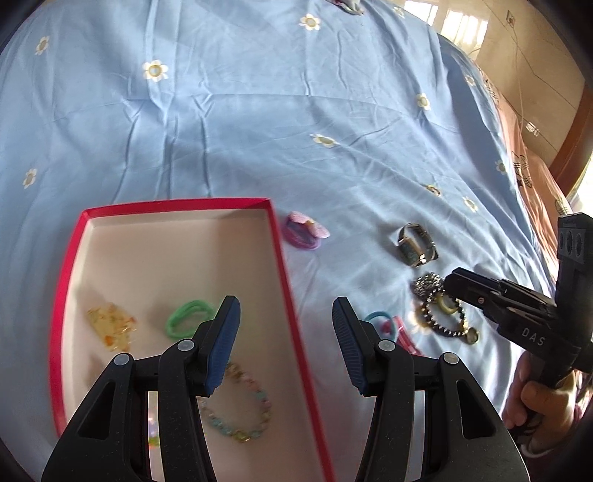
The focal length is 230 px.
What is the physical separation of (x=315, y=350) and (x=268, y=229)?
0.409ft

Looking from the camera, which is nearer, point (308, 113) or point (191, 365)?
point (191, 365)

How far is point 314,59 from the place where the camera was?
35.2cm

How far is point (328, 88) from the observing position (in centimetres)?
37.9

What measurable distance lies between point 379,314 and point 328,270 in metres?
0.068

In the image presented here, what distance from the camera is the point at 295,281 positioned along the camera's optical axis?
216mm

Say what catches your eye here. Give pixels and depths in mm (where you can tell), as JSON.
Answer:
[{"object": "teal hair tie", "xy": [378, 318]}, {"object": "red-rimmed box lid", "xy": [278, 261], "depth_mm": 201}, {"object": "pastel bead bracelet", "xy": [237, 412]}, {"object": "clear clip", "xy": [111, 326]}, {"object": "green hair tie", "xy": [189, 318]}]

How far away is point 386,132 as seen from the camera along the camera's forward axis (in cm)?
40.8

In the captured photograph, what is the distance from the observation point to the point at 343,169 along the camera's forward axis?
321mm

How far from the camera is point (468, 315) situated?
0.209m

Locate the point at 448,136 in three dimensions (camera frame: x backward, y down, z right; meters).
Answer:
(-0.448, -0.289, 0.438)

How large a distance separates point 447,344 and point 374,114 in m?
0.442

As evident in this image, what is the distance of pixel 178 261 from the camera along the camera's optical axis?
19.9cm

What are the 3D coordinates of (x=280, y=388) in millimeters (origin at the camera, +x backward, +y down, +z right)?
(-152, 112, -4)

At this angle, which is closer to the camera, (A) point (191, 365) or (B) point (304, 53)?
(A) point (191, 365)

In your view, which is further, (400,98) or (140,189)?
(400,98)

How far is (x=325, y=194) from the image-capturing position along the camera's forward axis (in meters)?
0.274

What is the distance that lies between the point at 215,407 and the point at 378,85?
1.985 feet
